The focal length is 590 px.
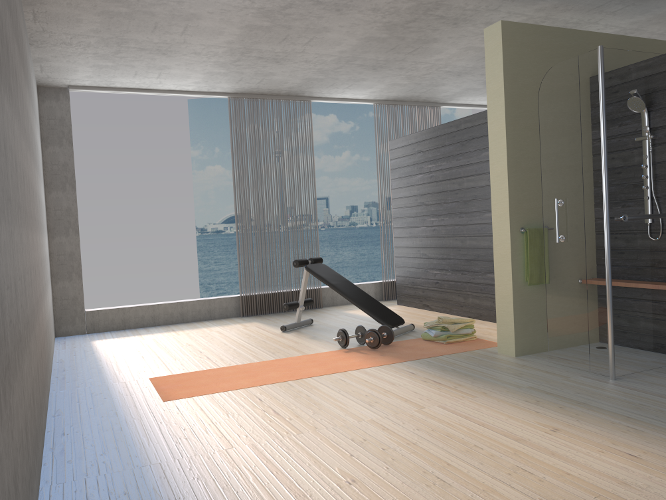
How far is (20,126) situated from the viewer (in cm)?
305

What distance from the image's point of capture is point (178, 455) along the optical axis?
9.22 ft

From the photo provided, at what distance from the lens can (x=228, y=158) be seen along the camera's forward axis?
1479 inches

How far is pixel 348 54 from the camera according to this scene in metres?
5.88

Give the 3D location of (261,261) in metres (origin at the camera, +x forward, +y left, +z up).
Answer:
(7.44, 0.90, -0.15)

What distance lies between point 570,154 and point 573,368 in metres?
1.43

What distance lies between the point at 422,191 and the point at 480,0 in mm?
2717

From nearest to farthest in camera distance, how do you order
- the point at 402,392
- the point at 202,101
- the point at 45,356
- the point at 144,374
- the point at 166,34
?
the point at 402,392
the point at 45,356
the point at 144,374
the point at 166,34
the point at 202,101

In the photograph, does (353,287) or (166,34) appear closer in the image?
(166,34)

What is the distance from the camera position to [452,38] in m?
5.54

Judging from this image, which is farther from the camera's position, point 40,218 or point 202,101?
point 202,101

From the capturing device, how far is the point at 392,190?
7656 millimetres

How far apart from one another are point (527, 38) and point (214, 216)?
113ft

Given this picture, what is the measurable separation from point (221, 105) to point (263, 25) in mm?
33983

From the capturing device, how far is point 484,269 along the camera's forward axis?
6.07 meters

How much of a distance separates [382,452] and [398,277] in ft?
16.5

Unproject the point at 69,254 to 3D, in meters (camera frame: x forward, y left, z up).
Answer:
(6.60, 2.95, -0.05)

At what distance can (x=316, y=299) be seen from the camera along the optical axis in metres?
7.84

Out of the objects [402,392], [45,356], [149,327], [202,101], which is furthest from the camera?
[202,101]

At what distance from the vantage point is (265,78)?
6594 mm

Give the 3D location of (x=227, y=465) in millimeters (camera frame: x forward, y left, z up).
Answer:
(2656, 476, -974)

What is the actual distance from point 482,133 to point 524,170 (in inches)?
63.8

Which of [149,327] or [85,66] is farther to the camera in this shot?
[149,327]
